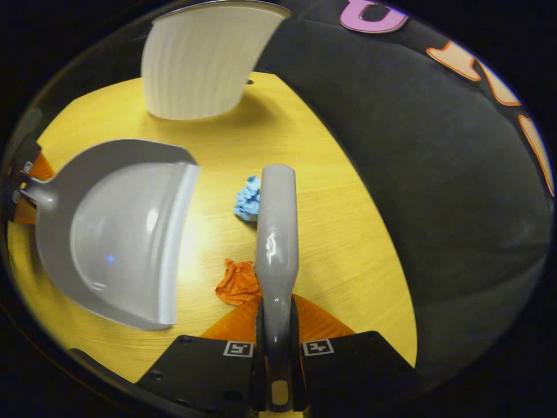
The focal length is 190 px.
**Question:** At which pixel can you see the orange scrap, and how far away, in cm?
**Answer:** (238, 283), 18 cm

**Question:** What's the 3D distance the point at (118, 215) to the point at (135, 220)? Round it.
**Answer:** 3 cm

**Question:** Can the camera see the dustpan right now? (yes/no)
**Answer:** yes

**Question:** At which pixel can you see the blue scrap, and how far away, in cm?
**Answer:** (248, 198), 22 cm

